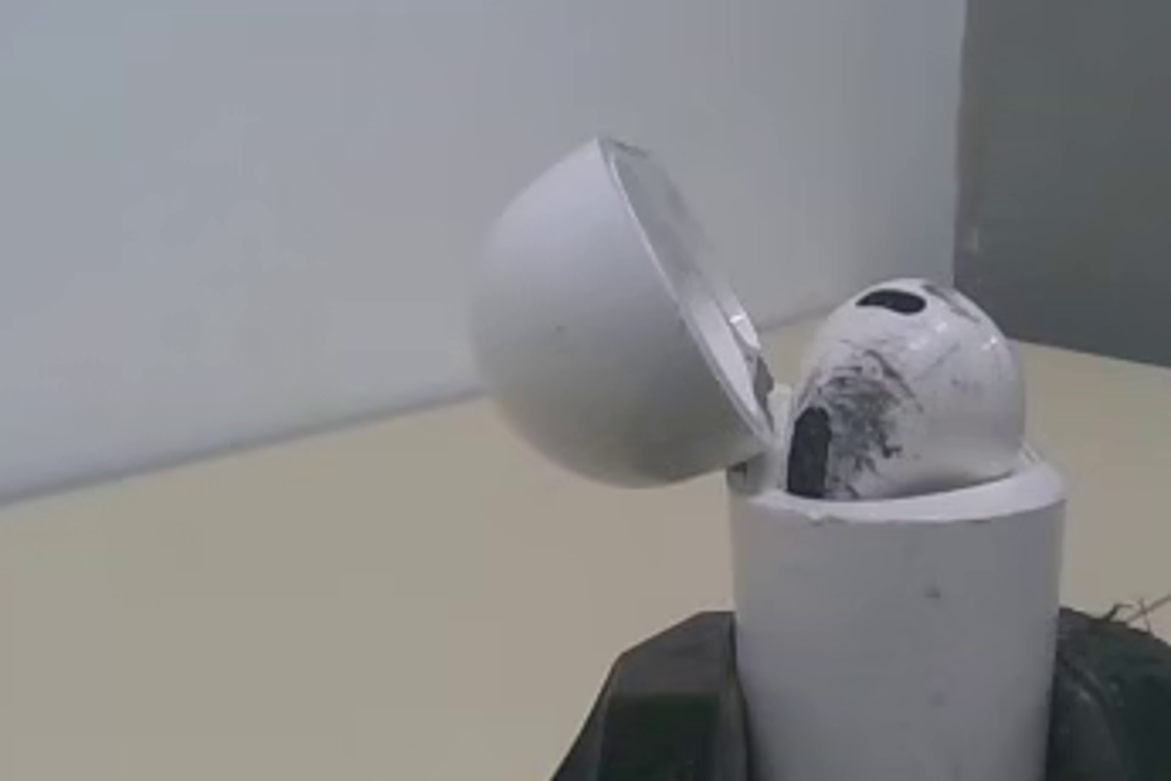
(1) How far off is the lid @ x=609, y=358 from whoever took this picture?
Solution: about 7.4 cm
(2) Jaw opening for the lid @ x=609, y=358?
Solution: about 1.5 cm
